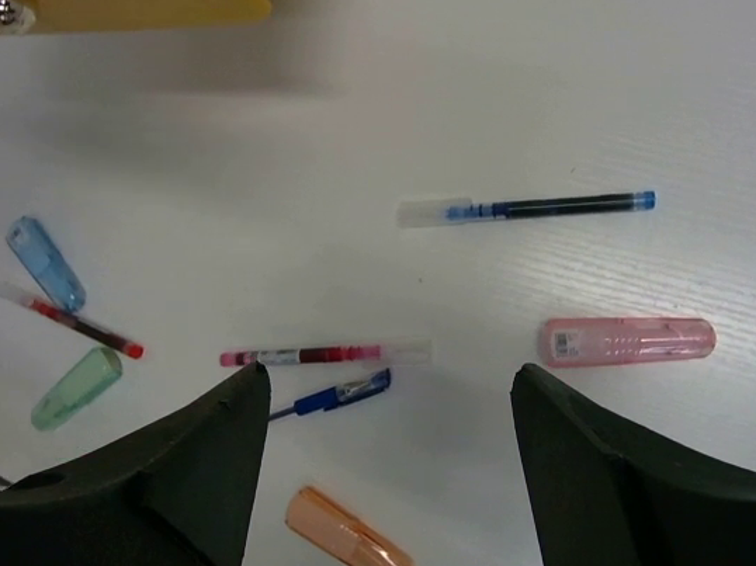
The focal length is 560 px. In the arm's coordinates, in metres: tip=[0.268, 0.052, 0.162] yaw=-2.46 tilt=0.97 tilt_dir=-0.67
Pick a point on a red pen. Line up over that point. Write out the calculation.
Red pen: pixel (4, 290)
Where the gripper would land: (489, 355)
Gap right in the picture ≈ -0.374 m
Gap up in the picture ≈ 0.051 m
Picture right, in the arm's axes = (cos(yaw), sin(yaw)) = (cos(-2.46), sin(-2.46)) = (-0.777, -0.630)
Picture up, in the arm's axes = (-sin(yaw), cos(yaw)) = (0.630, -0.777)
Move = gap right × picture right + gap up × picture up = -0.374 × (-0.777, -0.630) + 0.051 × (0.630, -0.777) = (0.323, 0.196) m
Goal = tip + move = (0.268, 0.052) + (0.323, 0.196) = (0.591, 0.248) m
Length of the move = √(0.323² + 0.196²) = 0.378 m
Lined up already (within 0.02 m)? 0.378 ≥ 0.02, so no
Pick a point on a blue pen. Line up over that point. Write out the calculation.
Blue pen: pixel (429, 212)
Where the gripper would land: (489, 355)
Gap right in the picture ≈ -0.034 m
Gap up in the picture ≈ 0.085 m
Picture right, in the arm's axes = (cos(yaw), sin(yaw)) = (cos(-2.46), sin(-2.46)) = (-0.777, -0.630)
Picture up, in the arm's axes = (-sin(yaw), cos(yaw)) = (0.630, -0.777)
Move = gap right × picture right + gap up × picture up = -0.034 × (-0.777, -0.630) + 0.085 × (0.630, -0.777) = (0.080, -0.045) m
Goal = tip + move = (0.268, 0.052) + (0.080, -0.045) = (0.348, 0.007) m
Length of the move = √(0.080² + (-0.045)²) = 0.092 m
Lined up already (within 0.02 m)? 0.092 ≥ 0.02, so no
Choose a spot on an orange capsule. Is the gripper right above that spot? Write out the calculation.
Orange capsule: pixel (316, 517)
Where the gripper would land: (489, 355)
Gap right in the picture ≈ -0.105 m
Gap up in the picture ≈ -0.098 m
Picture right, in the arm's axes = (cos(yaw), sin(yaw)) = (cos(-2.46), sin(-2.46)) = (-0.777, -0.630)
Picture up, in the arm's axes = (-sin(yaw), cos(yaw)) = (0.630, -0.777)
Move = gap right × picture right + gap up × picture up = -0.105 × (-0.777, -0.630) + (-0.098) × (0.630, -0.777) = (0.020, 0.142) m
Goal = tip + move = (0.268, 0.052) + (0.020, 0.142) = (0.288, 0.194) m
Length of the move = √(0.020² + 0.142²) = 0.143 m
Lined up (within 0.02 m)? 0.143 ≥ 0.02, so no
